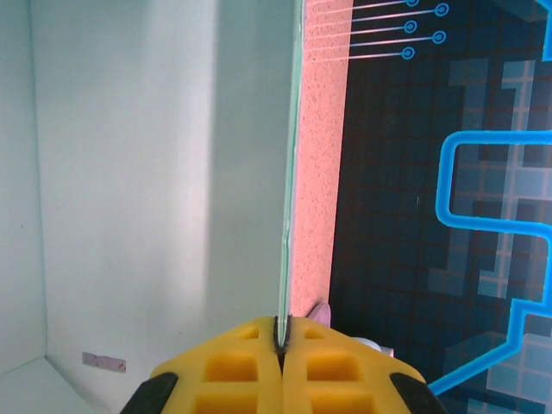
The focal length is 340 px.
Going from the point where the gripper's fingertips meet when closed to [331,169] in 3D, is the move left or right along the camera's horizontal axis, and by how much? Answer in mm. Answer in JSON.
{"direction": "right", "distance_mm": 77}

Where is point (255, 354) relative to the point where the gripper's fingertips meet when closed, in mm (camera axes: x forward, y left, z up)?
(-23, 6, 5)

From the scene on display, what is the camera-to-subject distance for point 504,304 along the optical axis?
1.471ft

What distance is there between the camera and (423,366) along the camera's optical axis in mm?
495

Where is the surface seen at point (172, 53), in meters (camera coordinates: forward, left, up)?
(0.168, 0.052, 0.078)

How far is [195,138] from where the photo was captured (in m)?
0.171

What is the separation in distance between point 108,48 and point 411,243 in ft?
1.467

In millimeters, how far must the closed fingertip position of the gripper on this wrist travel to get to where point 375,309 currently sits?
466

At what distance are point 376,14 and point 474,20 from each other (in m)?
0.132

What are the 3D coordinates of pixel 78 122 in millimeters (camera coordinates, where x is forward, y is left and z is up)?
(192, 114, 50)

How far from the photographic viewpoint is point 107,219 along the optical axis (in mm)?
195

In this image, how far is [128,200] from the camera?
0.189 m

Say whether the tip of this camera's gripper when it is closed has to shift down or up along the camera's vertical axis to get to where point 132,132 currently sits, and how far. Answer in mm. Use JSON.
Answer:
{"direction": "up", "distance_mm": 77}

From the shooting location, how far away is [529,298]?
437 mm

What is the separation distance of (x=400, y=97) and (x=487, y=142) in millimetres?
133

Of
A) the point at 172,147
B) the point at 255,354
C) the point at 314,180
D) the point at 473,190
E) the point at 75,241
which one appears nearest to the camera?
the point at 255,354

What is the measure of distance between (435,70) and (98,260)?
48.0cm

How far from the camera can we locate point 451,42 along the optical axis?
45.8cm

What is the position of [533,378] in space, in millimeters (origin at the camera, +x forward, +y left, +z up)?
(439, -337, -220)

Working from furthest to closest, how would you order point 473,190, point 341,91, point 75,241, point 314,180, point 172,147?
point 341,91 > point 473,190 > point 314,180 > point 75,241 > point 172,147

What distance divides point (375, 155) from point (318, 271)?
19.3 cm

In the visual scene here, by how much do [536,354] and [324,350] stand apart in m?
0.516

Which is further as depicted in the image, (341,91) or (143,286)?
(341,91)

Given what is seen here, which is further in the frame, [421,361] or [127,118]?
[421,361]

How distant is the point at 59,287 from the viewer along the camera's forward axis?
211mm

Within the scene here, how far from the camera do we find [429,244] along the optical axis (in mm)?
483
